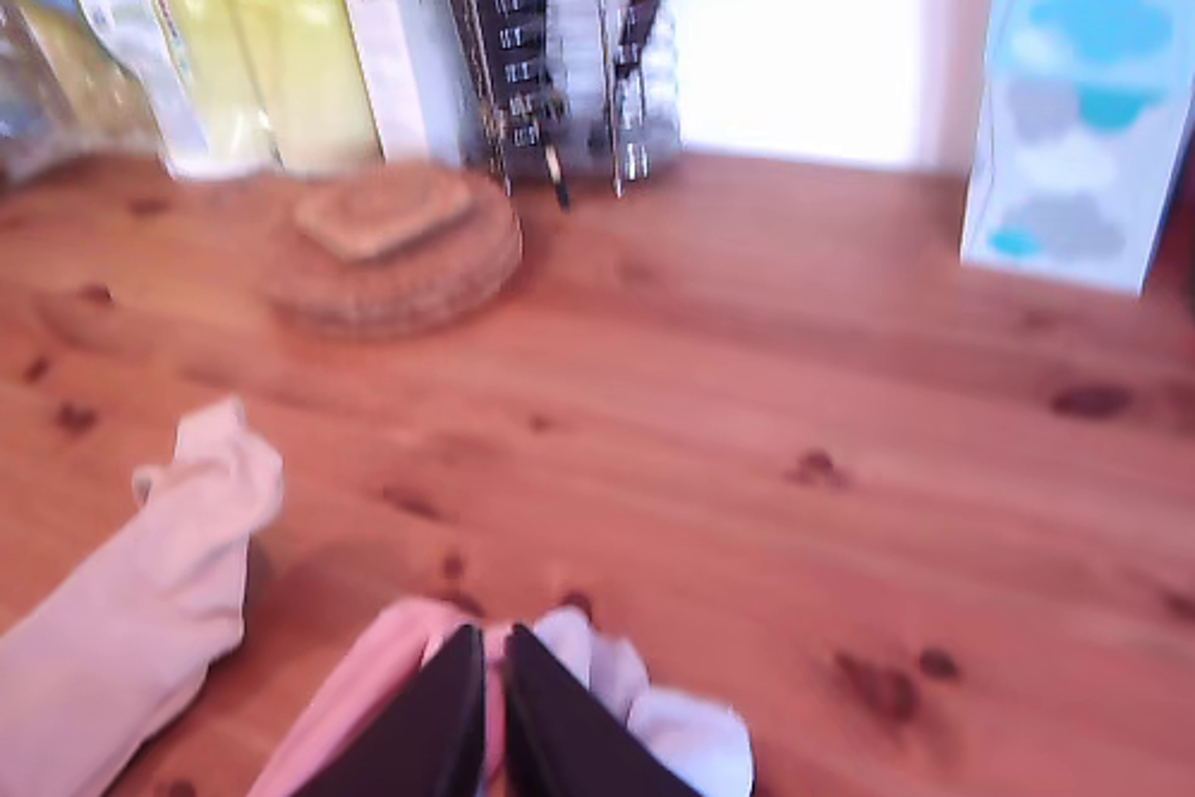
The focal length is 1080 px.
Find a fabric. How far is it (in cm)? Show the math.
Pixel: (10, 759)
Edge pixels: (35, 611), (160, 726)
Span in the image = sqrt((160 - 35)^2 + (726 - 611)^2) = 170 px
Actual span ≈ 7.5 cm
Distance from the camera = focal length * actual span / span in the image = 1080 * 7.5 / 170 = 47.6 cm
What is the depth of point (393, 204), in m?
0.719
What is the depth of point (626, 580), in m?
0.499
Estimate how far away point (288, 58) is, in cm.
82.7
